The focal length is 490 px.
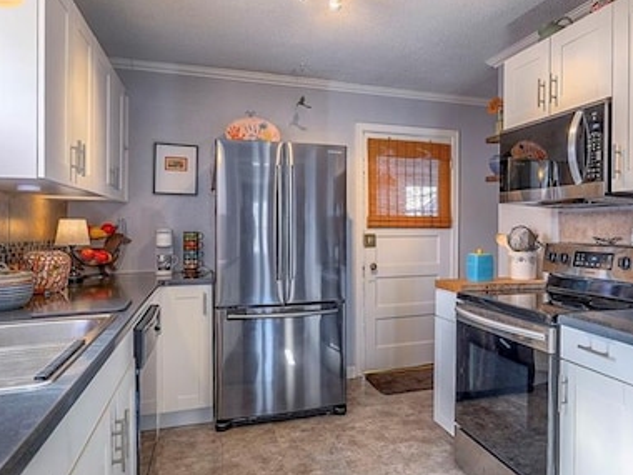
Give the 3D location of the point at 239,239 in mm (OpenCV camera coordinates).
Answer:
(-459, 11, 3142)

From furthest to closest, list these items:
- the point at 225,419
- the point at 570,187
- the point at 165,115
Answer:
the point at 165,115, the point at 225,419, the point at 570,187

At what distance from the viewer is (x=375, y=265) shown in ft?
13.6

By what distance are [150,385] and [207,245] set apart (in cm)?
166

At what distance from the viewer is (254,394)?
3164mm

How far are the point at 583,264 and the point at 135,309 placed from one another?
205 centimetres

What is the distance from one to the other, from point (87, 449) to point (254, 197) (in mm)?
2014

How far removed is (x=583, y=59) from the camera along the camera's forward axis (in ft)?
6.63

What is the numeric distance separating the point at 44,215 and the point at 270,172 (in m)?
1.35

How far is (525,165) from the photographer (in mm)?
2271

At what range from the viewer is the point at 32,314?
1.96 metres

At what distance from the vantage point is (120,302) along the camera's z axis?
7.19 feet

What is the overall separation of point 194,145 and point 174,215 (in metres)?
0.54

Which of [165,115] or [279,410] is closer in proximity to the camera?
[279,410]

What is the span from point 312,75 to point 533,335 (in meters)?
2.77

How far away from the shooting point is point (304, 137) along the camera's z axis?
3.98 metres

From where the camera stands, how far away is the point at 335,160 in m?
3.28

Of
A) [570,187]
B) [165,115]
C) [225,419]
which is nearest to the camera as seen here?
[570,187]

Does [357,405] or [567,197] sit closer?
[567,197]

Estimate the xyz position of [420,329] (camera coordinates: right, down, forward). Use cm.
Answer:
(94, 82, 425)

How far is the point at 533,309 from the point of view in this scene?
1865mm

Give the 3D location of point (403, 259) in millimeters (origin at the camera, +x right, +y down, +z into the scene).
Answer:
(780, 190, 4207)

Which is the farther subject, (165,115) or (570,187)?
(165,115)
